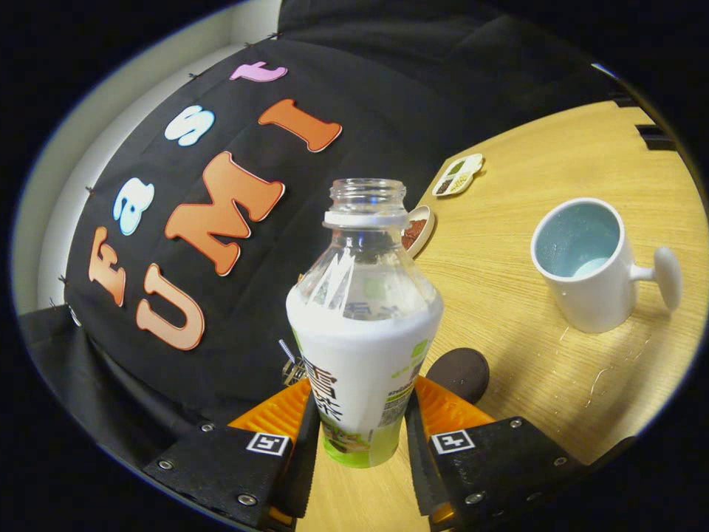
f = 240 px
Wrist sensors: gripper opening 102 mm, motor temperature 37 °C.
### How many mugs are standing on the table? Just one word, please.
One

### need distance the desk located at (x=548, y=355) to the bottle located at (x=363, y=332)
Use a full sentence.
The actual distance between the desk located at (x=548, y=355) and the bottle located at (x=363, y=332) is close to 10.1 inches.

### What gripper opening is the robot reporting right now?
The gripper opening is reported as 102 mm.

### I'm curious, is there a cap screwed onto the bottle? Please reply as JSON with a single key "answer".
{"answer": "no"}

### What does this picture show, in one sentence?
A gripper with orange and black fingers holds an open plastic bottle near a wooden table with a mug and small dishes on it, while a black cloth behind displays letters spelling "Fast UMI".

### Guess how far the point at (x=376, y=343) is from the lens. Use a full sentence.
The z-distance from the camera to the point at (x=376, y=343) is 2.8 inches.

